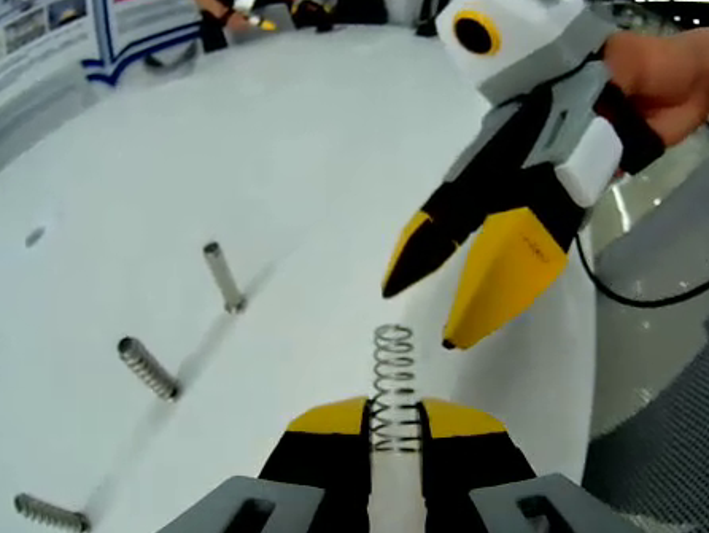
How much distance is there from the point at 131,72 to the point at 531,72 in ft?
7.90

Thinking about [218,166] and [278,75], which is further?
[278,75]

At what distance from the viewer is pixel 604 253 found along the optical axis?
257 millimetres

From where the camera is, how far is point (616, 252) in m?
0.24

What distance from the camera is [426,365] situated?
0.659 ft

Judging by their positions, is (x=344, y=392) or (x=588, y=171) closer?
(x=588, y=171)

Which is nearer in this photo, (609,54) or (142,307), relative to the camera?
(609,54)

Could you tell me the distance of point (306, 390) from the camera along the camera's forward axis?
0.19 metres

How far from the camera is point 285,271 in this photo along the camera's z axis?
0.26m

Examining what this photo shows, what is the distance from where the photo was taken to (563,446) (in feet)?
0.50

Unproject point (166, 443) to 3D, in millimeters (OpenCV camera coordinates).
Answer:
(-117, 108, 162)

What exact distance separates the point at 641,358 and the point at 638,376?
0.02 metres

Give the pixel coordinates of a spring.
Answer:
(393, 368)

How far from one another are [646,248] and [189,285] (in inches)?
15.23

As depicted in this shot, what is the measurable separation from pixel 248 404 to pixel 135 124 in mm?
593

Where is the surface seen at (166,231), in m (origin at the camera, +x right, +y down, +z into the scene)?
(-0.184, -0.031, 0.292)

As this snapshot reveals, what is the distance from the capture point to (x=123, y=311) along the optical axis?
227 mm

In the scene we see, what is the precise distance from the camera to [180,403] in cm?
18.1
